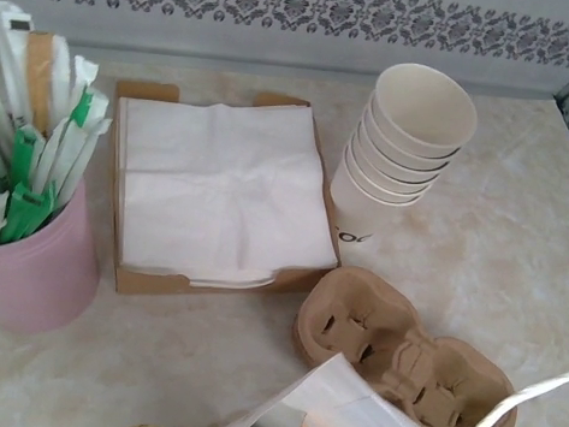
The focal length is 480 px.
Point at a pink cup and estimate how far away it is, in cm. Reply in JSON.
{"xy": [33, 284], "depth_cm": 32.8}
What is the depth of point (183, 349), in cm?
43.7
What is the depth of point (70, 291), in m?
0.377
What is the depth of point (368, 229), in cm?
48.8
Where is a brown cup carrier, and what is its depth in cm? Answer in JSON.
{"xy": [438, 380], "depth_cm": 45.9}
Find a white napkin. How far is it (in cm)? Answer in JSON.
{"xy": [225, 208], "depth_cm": 45.5}
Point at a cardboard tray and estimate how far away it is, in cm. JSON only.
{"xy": [291, 280], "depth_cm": 45.7}
